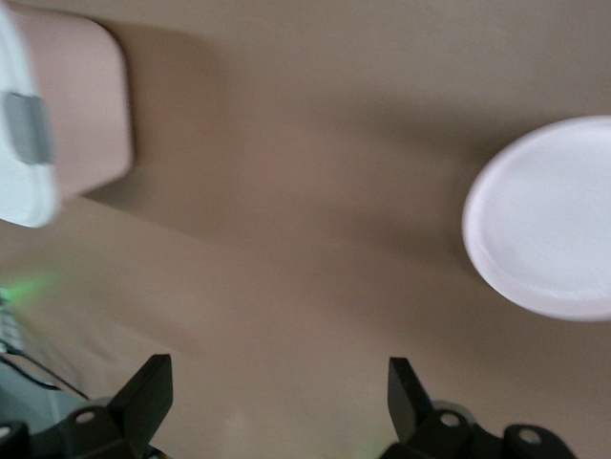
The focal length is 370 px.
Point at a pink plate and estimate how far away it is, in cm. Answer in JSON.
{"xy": [548, 219], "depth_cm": 33.9}
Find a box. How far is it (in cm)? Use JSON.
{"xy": [42, 123], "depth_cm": 36.2}
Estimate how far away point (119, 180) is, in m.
0.54
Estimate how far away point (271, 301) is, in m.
0.51
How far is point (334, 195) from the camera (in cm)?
41.5
